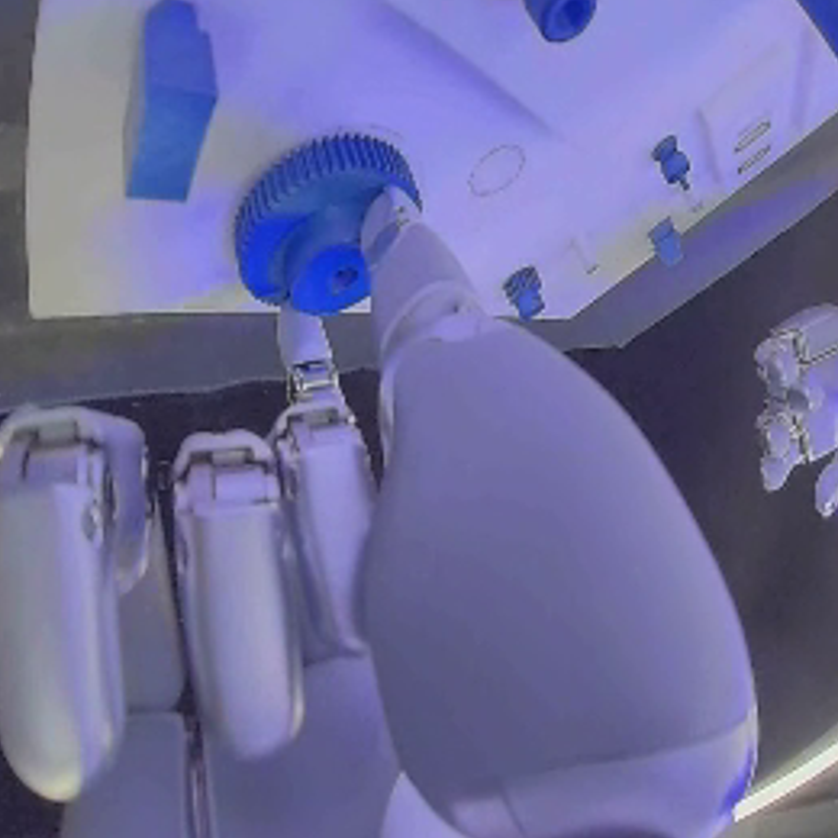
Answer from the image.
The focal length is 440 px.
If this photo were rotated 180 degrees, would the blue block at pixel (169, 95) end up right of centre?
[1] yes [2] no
[1]
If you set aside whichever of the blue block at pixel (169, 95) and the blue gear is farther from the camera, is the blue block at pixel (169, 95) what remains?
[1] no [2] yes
[2]
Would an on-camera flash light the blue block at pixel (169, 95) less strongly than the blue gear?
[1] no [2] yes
[1]
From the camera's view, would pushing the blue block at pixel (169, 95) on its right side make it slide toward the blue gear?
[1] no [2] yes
[1]
